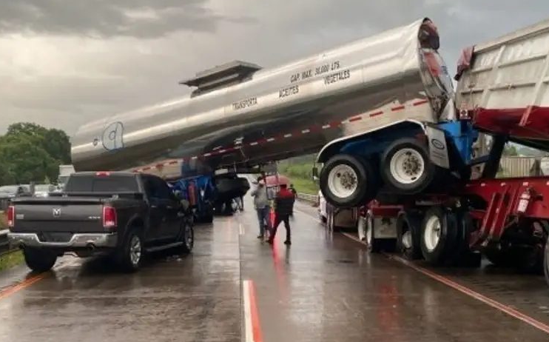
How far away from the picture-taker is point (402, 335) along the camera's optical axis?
721 cm

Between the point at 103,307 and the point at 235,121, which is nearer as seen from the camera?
the point at 103,307

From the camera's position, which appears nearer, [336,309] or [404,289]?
[336,309]

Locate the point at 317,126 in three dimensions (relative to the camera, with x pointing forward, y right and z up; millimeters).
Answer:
(15002, 920, 949)

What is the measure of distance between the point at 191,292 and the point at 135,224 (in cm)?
273

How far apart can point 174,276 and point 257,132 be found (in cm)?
560

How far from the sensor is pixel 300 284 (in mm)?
10695

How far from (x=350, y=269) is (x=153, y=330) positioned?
18.6ft

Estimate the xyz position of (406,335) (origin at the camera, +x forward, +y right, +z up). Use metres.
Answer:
(7.22, 1.36, -1.70)

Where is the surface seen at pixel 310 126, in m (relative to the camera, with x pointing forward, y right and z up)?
(15.17, 0.77, 0.96)

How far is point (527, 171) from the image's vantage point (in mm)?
11597

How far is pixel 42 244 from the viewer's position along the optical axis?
11.5 m

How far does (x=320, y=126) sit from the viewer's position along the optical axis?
49.0 feet

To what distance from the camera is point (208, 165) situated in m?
19.4

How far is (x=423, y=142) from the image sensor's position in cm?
1235

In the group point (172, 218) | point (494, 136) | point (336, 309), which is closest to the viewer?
point (336, 309)

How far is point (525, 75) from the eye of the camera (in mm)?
10280

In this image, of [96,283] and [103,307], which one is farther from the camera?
[96,283]

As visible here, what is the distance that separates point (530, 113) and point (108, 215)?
262 inches

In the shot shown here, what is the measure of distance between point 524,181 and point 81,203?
691 centimetres

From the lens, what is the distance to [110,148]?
19.8 m

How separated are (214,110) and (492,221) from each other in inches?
309

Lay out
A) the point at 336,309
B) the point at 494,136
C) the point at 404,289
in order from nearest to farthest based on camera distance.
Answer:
the point at 336,309 < the point at 404,289 < the point at 494,136
